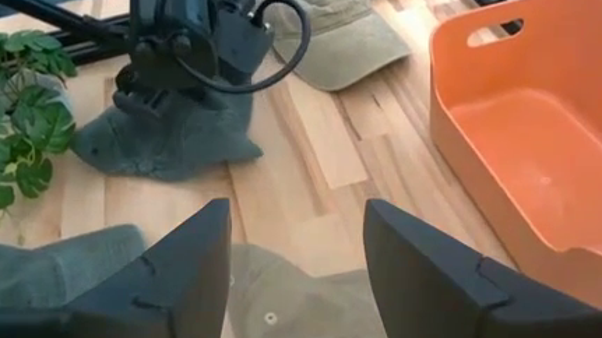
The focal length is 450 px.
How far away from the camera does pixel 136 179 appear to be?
19.07 inches

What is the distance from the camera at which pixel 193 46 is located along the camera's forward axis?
306mm

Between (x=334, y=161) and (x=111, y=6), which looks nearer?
(x=334, y=161)

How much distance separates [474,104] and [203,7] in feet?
1.09

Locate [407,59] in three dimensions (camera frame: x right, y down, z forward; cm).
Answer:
(13.2, -13.8, 57.6)

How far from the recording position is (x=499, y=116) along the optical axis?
50.8 cm

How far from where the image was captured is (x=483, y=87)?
51.1 cm

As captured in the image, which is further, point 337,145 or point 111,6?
point 111,6

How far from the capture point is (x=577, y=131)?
1.604 feet

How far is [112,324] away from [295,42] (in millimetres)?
555

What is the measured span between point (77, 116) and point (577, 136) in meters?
0.57

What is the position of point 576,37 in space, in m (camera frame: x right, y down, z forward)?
(0.268, -0.130, 0.458)

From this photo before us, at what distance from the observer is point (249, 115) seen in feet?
1.71

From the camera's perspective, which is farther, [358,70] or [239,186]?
[358,70]

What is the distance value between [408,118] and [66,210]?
386mm

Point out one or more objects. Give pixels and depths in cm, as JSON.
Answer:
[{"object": "table", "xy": [126, 203], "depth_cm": 46.6}]

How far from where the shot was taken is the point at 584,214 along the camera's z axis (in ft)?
1.42

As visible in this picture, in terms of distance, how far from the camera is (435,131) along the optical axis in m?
0.47
